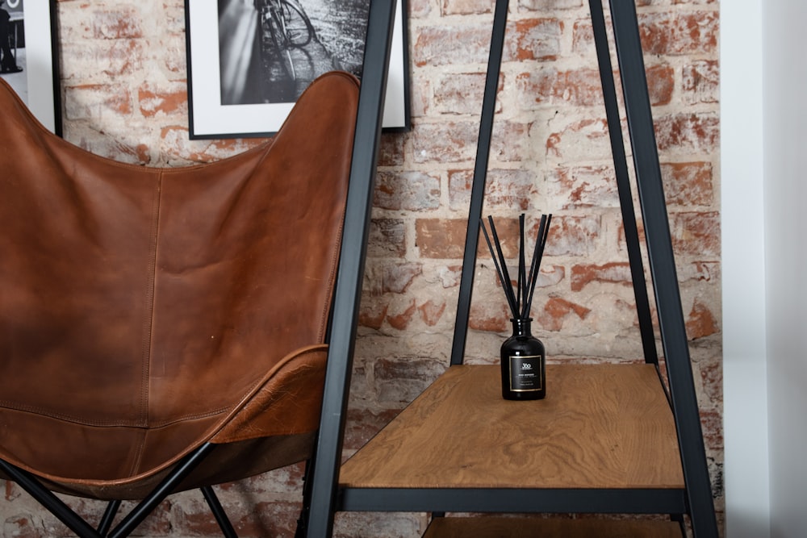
How big is the lower shelf at x=528, y=434 along its longest side, in meters? Return JSON.
=> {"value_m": 0.35}
How far away from the viewer does the lower shelf at x=528, y=434 sit, in meters? Return JSON.
=> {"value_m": 1.21}
I'm trying to tell which is farther from the camera, the black reed stick at x=523, y=277 or the exposed red brick at x=559, y=87. Return JSON.
=> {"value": "exposed red brick"}
